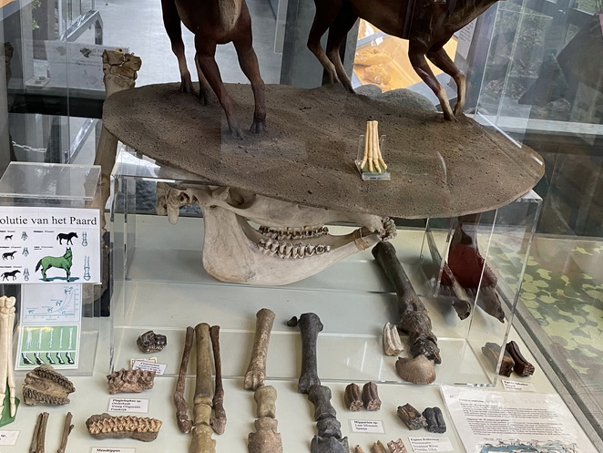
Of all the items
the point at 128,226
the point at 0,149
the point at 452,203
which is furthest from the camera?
the point at 128,226

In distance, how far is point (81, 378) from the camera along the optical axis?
1.57 meters

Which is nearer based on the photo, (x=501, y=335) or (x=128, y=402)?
(x=128, y=402)

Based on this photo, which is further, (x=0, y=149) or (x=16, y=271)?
(x=0, y=149)

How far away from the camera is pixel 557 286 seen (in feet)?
6.54

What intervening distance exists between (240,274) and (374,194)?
508mm

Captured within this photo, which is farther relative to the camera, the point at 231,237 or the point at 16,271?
the point at 231,237

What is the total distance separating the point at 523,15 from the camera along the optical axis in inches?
71.2

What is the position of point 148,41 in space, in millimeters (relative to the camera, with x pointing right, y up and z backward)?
(-389, 468, -1736)

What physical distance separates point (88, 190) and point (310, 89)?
630 mm

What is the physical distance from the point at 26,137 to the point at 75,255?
1.86 feet

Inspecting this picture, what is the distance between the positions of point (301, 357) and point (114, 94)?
81 cm

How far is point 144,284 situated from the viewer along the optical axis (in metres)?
1.92

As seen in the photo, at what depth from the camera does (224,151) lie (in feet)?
4.77

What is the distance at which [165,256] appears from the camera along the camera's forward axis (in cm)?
203

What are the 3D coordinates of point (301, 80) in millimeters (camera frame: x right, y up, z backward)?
(1, 380, -1804)

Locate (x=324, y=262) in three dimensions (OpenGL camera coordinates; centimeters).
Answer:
(6, -9, -178)

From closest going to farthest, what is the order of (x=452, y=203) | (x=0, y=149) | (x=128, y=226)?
(x=452, y=203) → (x=0, y=149) → (x=128, y=226)

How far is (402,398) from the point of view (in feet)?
5.39

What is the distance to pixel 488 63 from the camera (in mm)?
1888

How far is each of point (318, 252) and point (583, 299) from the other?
0.73 m

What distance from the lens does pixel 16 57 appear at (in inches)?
70.2

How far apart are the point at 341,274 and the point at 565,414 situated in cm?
70
